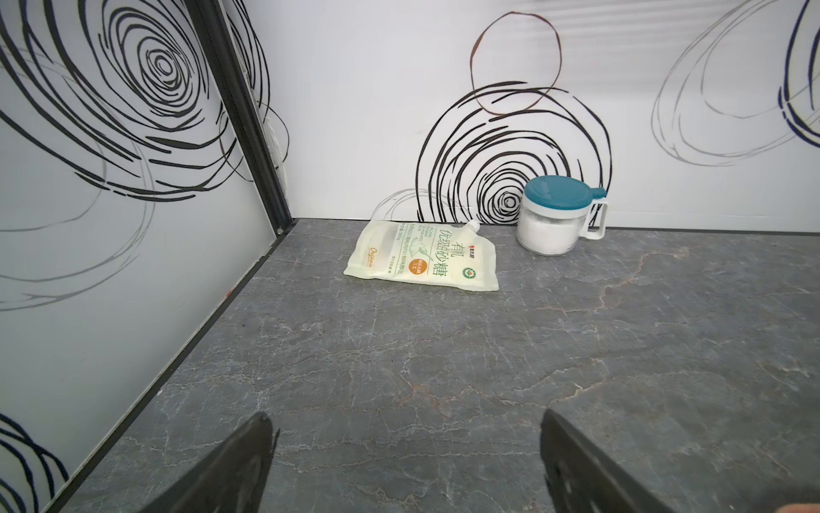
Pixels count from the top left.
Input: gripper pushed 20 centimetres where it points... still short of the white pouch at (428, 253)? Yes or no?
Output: Yes
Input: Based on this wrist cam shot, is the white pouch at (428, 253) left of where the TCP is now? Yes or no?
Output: No
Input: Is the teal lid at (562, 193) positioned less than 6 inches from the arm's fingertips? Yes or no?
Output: No
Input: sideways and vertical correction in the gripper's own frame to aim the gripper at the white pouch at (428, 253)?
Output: 3.4 centimetres right, then 8.6 centimetres down
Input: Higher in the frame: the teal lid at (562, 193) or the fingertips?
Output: The teal lid at (562, 193)
